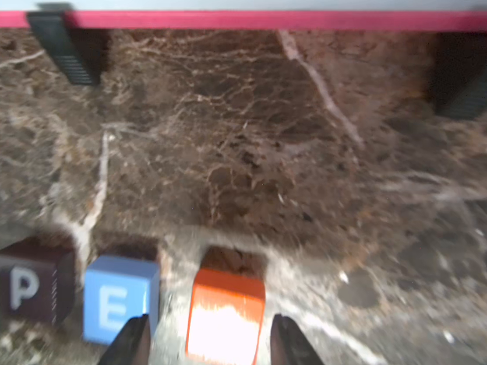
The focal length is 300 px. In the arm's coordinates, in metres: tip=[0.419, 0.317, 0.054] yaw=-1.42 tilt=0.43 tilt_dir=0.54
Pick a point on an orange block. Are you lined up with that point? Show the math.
Orange block: pixel (227, 296)
Going straight down, the gripper lands at: (219, 294)
Gap right in the picture ≈ 0.003 m
Gap up in the picture ≈ 0.000 m
Picture right, in the arm's axes = (cos(yaw), sin(yaw)) = (cos(-1.42), sin(-1.42)) = (0.150, -0.989)
Picture up, in the arm's axes = (-sin(yaw), cos(yaw)) = (0.989, 0.150)
Move = gap right × picture right + gap up × picture up = 0.003 × (0.150, -0.989) + 0.000 × (0.989, 0.150) = (0.000, -0.003) m
Target = tip + move = (0.419, 0.317) + (0.000, -0.003) = (0.419, 0.314) m
Length of the move = √(0.000² + (-0.003)²) = 0.003 m
Lined up (within 0.02 m)? 0.003 < 0.02, so yes
